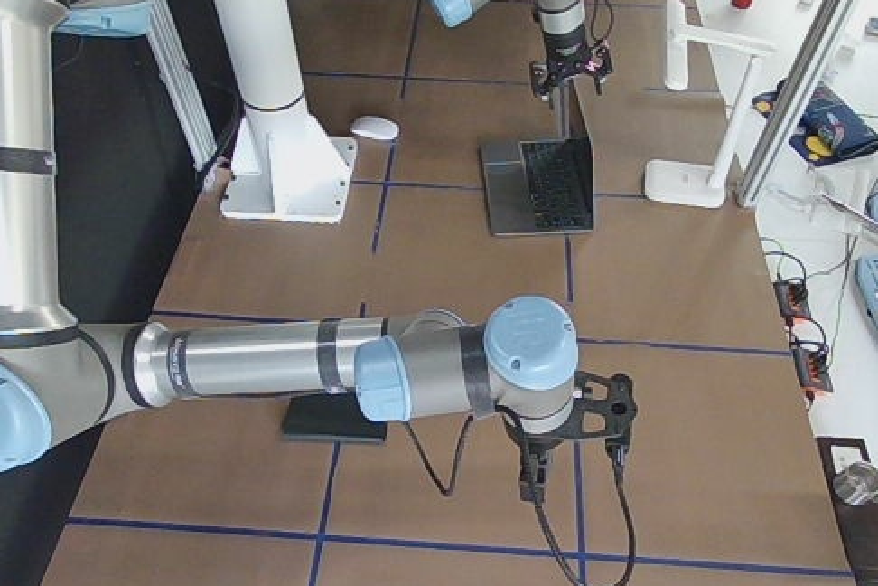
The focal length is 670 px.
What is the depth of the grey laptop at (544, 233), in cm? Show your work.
Edge pixels: (495, 236), (593, 230)
Real size ≈ 20.4 cm
Size in the image = √((593 − 495)² + (236 − 230)²) = 98 px
Distance from the camera = focal length × real size / size in the image = 670 × 20.4 / 98 = 139.5 cm
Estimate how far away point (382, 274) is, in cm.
132.8
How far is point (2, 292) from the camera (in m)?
0.588
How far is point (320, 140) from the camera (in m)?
1.392
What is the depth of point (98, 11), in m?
0.644
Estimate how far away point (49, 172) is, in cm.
58.9
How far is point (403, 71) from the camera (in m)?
1.729
